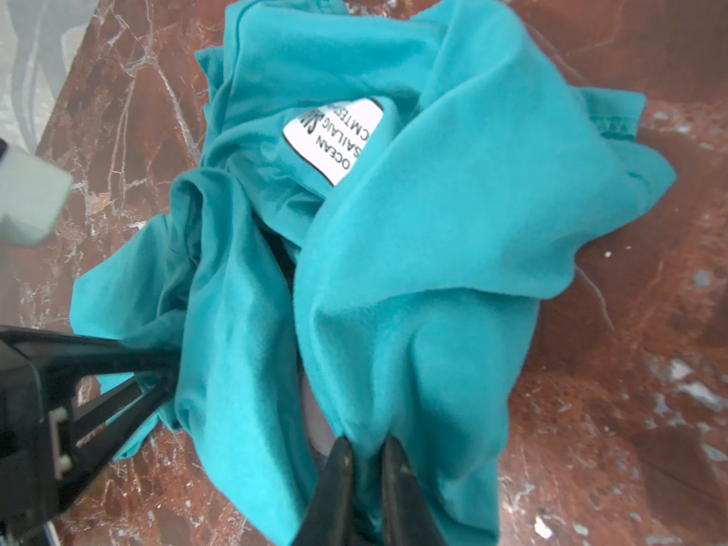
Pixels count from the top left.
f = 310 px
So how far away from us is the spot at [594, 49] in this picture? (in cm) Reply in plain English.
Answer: 12.3 centimeters.
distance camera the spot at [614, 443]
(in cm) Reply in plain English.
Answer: That's 11.0 centimeters.
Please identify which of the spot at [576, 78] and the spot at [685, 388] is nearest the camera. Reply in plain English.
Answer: That's the spot at [685, 388].
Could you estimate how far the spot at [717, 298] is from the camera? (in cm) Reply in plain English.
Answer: 10.2 centimeters or so.
